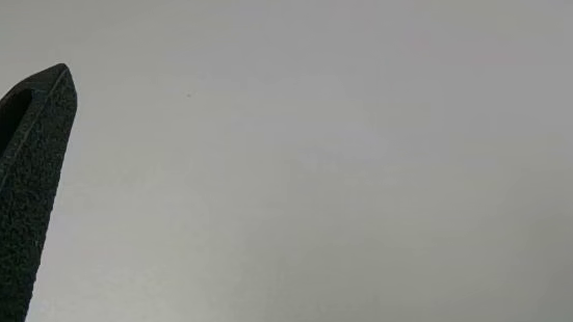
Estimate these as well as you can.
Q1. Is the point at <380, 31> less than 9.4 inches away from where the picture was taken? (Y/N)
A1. N.

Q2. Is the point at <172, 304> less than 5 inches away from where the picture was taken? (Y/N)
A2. N.

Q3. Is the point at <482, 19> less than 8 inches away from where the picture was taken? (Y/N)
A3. N.

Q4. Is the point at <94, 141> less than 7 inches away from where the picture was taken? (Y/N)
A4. N.

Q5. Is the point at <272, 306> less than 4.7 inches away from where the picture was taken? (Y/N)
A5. N.

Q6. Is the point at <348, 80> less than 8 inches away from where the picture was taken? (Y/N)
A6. N.

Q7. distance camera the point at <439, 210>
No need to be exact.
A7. 11 inches.

